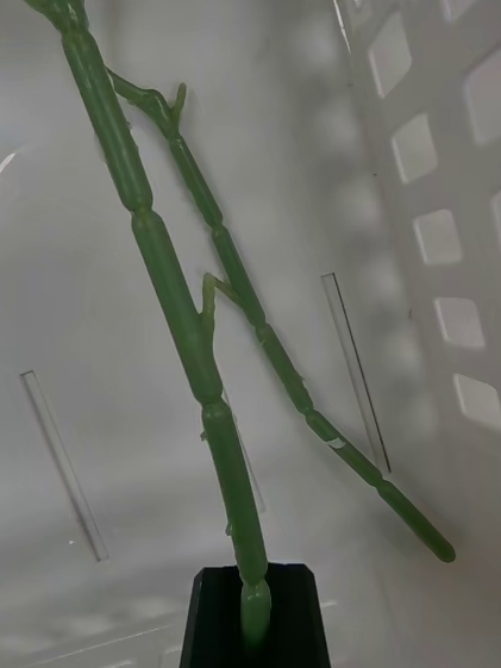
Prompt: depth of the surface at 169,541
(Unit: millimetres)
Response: around 165 millimetres

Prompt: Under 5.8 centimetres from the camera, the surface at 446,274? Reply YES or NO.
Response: NO

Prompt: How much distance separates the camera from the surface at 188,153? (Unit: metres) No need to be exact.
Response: around 0.15 metres

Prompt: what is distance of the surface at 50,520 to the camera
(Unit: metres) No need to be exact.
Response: around 0.16 metres

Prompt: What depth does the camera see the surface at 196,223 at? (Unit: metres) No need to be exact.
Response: around 0.15 metres

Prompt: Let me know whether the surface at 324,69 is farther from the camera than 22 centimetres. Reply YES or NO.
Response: NO

